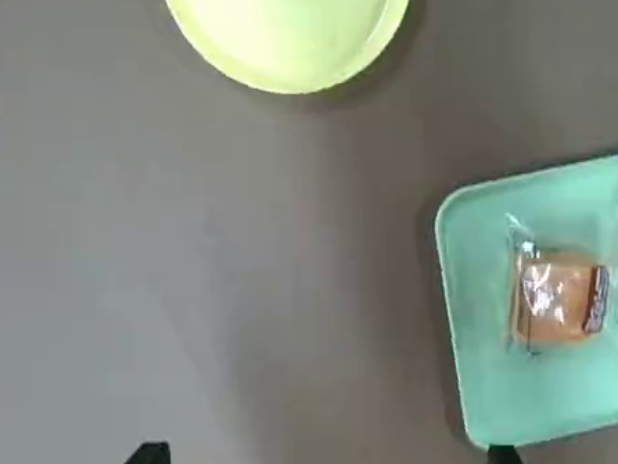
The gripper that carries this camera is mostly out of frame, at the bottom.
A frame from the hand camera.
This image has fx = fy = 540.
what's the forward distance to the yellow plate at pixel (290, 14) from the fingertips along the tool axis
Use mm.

282 mm

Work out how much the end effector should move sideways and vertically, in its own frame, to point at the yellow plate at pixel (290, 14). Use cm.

Left by 5.1 cm, up by 21.9 cm

